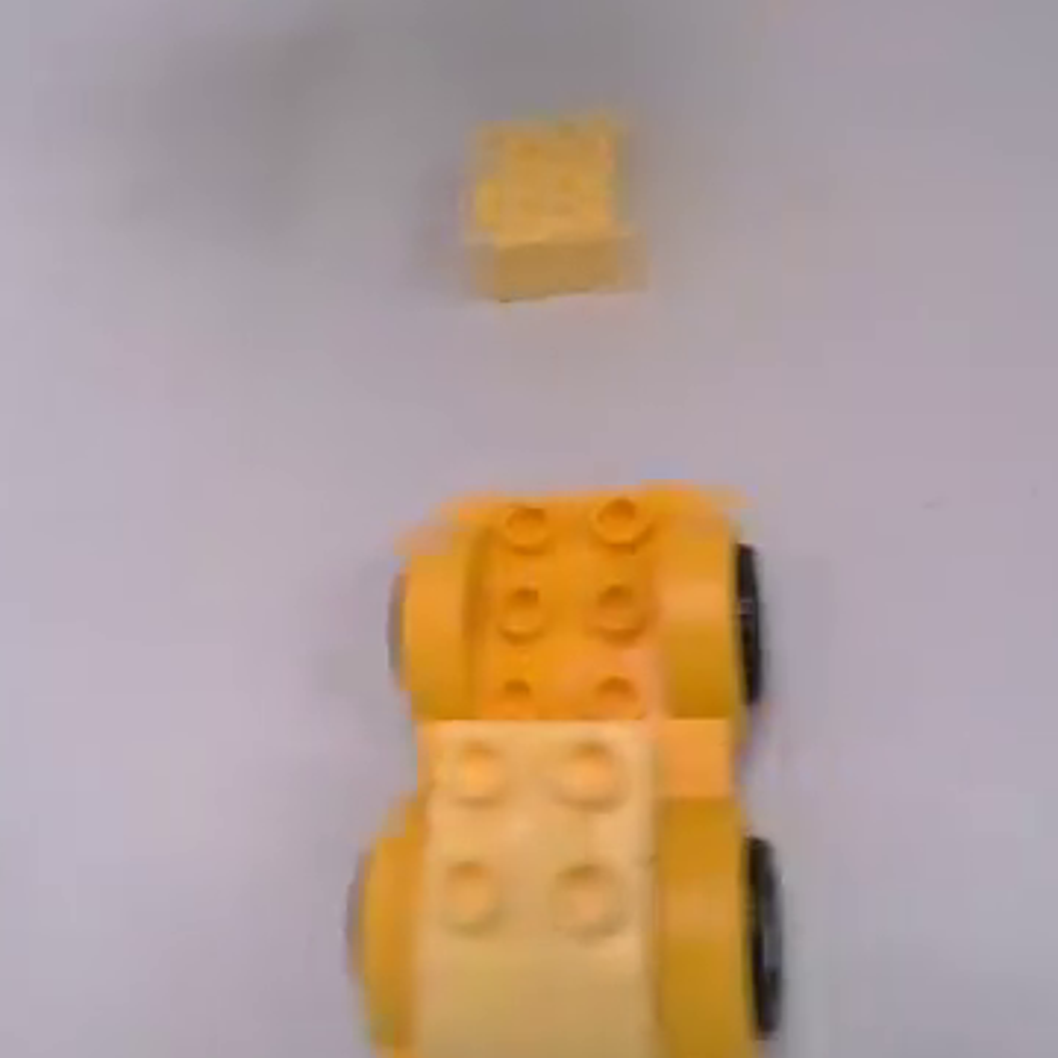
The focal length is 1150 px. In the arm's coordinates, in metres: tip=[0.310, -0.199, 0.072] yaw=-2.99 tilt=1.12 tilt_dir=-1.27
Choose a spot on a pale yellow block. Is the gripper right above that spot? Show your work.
Pale yellow block: pixel (533, 912)
Spot straight below the gripper: (690, 952)
Offset right in the picture ≈ -0.019 m
Offset up in the picture ≈ 0.005 m
Picture right, in the arm's axes = (cos(yaw), sin(yaw)) = (cos(-2.99), sin(-2.99)) = (-0.989, -0.151)
Picture up, in the arm's axes = (-sin(yaw), cos(yaw)) = (0.151, -0.989)
Move = offset right · picture right + offset up · picture up = -0.019 · (-0.989, -0.151) + 0.005 · (0.151, -0.989) = (0.020, -0.002) m
New position = tip + move = (0.310, -0.199) + (0.020, -0.002) = (0.330, -0.201) m
Length of the move = √(0.020² + (-0.002)²) = 0.02010 m
Lined up (within 0.02 m)? 0.02010 ≥ 0.02, so no
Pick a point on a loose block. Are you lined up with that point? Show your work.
Loose block: pixel (553, 210)
Spot straight below the gripper: (690, 952)
Offset right in the picture ≈ -0.019 m
Offset up in the picture ≈ 0.149 m
Picture right, in the arm's axes = (cos(yaw), sin(yaw)) = (cos(-2.99), sin(-2.99)) = (-0.989, -0.151)
Picture up, in the arm's axes = (-sin(yaw), cos(yaw)) = (0.151, -0.989)
Move = offset right · picture right + offset up · picture up = -0.019 · (-0.989, -0.151) + 0.149 · (0.151, -0.989) = (0.041, -0.144) m
New position = tip + move = (0.310, -0.199) + (0.041, -0.144) = (0.351, -0.343) m
Length of the move = √(0.041² + (-0.144)²) = 0.150 m
Lined up (within 0.02 m)? 0.150 ≥ 0.02, so no
